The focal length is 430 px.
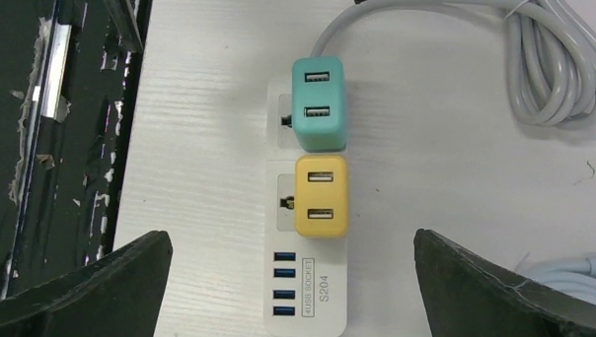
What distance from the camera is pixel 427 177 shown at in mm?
279

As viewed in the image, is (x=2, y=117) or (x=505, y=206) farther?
(x=2, y=117)

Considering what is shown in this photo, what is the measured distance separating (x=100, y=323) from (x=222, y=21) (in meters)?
0.25

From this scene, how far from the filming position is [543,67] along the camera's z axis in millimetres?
269

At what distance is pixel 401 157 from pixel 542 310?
8.22 inches

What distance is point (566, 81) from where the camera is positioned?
0.25 meters

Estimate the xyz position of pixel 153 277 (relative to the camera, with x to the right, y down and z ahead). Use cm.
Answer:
(-4.5, 3.4, 13.0)

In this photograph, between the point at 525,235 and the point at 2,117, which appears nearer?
the point at 525,235

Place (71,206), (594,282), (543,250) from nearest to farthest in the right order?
1. (594,282)
2. (543,250)
3. (71,206)

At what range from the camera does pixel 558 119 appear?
0.26 m

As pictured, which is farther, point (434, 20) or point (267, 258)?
point (434, 20)

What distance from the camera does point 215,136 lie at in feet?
0.96

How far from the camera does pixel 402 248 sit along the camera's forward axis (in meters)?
0.27

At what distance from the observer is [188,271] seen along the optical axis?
0.28 meters

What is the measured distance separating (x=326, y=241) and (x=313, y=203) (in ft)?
0.16

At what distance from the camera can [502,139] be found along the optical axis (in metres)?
0.28

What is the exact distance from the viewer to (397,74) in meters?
0.29

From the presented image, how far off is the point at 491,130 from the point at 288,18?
15.7cm

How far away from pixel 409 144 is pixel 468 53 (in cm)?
7.4

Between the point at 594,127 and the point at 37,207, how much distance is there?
14.83 inches

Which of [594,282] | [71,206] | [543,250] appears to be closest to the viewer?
[594,282]

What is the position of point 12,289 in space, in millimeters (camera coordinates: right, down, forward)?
(-194, 82, 282)

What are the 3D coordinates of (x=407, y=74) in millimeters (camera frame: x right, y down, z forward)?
(73, -63, 291)
